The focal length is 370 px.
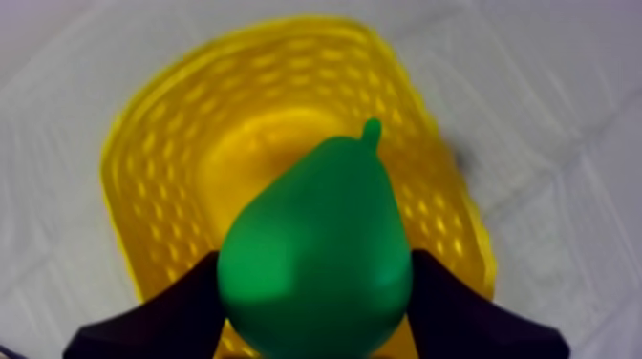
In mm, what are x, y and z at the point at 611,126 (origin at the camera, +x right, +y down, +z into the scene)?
(298, -58, 310)

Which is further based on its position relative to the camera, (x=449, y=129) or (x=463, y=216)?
(x=449, y=129)

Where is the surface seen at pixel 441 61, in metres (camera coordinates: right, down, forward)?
(0.101, -0.109, 0.316)

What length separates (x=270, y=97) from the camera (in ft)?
0.90

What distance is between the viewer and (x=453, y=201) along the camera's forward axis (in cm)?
20.1

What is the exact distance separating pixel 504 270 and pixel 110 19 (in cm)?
46.2

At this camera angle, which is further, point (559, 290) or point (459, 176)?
point (559, 290)

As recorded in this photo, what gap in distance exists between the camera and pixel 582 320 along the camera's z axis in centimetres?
27.2

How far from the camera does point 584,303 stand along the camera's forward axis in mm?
275

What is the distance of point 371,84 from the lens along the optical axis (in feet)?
0.78

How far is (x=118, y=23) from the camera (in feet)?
1.06

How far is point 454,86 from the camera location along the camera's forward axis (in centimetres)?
31.1

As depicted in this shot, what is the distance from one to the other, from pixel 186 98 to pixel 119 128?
0.05 m

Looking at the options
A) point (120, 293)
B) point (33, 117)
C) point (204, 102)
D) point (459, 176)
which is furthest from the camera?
point (33, 117)

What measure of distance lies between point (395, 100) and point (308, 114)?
0.09 metres

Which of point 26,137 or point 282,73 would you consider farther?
point 26,137

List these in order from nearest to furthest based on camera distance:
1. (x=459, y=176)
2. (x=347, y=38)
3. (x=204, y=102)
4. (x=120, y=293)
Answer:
(x=459, y=176) < (x=347, y=38) < (x=204, y=102) < (x=120, y=293)

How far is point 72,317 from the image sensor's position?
0.868 ft

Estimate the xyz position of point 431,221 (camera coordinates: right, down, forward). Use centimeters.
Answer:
(6.4, 2.6, 23.3)

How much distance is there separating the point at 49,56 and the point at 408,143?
397 mm

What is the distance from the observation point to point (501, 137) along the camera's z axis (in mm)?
303

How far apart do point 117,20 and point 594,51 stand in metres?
0.53
